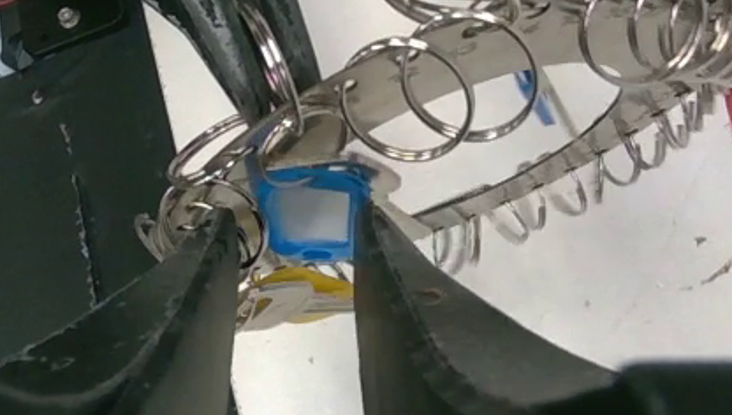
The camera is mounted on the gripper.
What's the z-distance of the spot at (715,145) from the camera? Roughly 37.4 cm
Tell me the distance from the viewpoint to the spot at (456,74). Roughly 12.8 cm
Where along the depth axis is the spot at (240,36), counting from the camera? Roughly 12.0 cm
Need depth of the spot at (138,241) from the camera. Roughly 40.6 cm
What distance separates the spot at (270,183) from the camera? Roughly 13.5 cm
Tell me which of the spot at (307,50) and the spot at (657,336) sits nearer to the lens. The spot at (307,50)
How far from the spot at (657,336) is the spot at (138,241)? Roughly 25.9 cm
